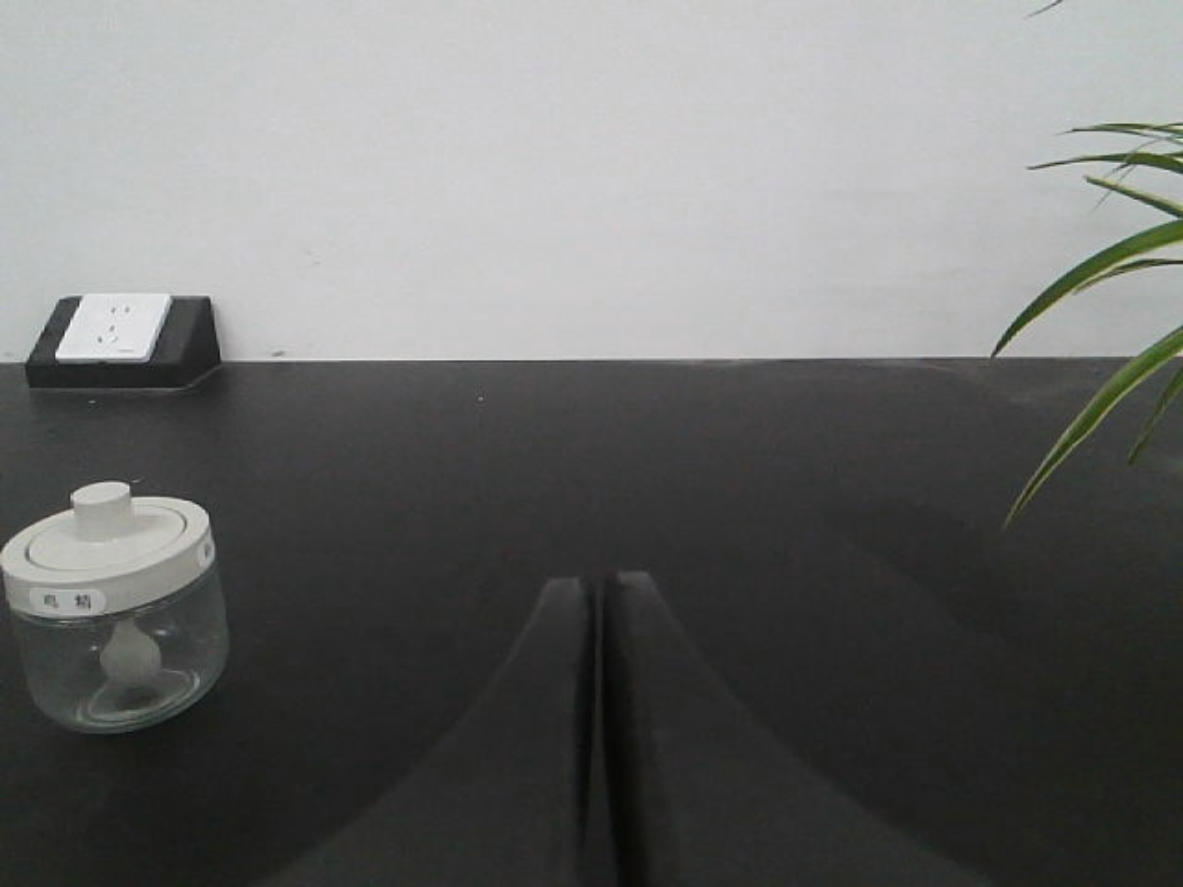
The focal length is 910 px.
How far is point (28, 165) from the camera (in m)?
0.88
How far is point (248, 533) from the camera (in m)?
0.58
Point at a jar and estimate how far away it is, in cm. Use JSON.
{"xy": [113, 590], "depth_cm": 36.9}
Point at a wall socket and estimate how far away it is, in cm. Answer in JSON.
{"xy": [113, 328], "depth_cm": 87.5}
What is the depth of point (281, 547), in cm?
56.1
